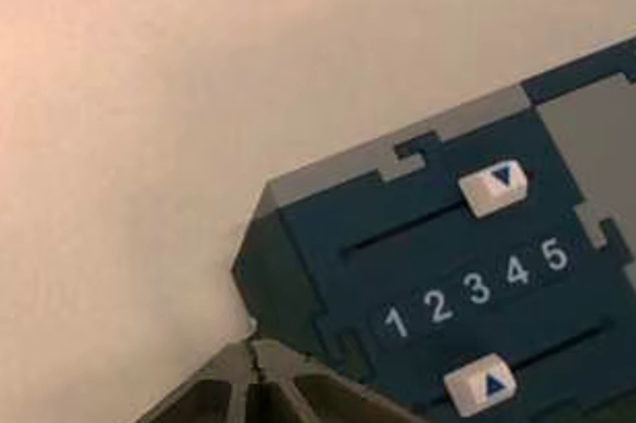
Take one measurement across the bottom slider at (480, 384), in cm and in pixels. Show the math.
True span ~ 2.0 cm
Edges: (450, 399), (510, 371)
Span in the image = sqrt((510 - 450)**2 + (399 - 371)**2) = 66 px
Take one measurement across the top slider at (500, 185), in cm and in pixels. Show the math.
True span ~ 2.1 cm
Edges: (465, 199), (527, 176)
Span in the image = sqrt((527 - 465)**2 + (199 - 176)**2) = 66 px
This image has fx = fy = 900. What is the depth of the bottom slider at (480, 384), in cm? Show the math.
Distance = focal length * true span / span in the image = 900 * 2.0 / 66 = 27.3 cm
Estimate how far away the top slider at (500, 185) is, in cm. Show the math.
Distance = focal length * true span / span in the image = 900 * 2.1 / 66 = 28.6 cm
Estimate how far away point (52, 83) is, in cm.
39.5
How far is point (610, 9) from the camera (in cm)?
42.3
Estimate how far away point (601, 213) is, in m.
0.303
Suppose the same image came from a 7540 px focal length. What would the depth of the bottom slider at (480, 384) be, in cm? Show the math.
Distance = focal length * true span / span in the image = 7540 * 2.0 / 66 = 228.5 cm
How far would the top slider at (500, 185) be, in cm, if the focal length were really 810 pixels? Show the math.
Distance = focal length * true span / span in the image = 810 * 2.1 / 66 = 25.8 cm
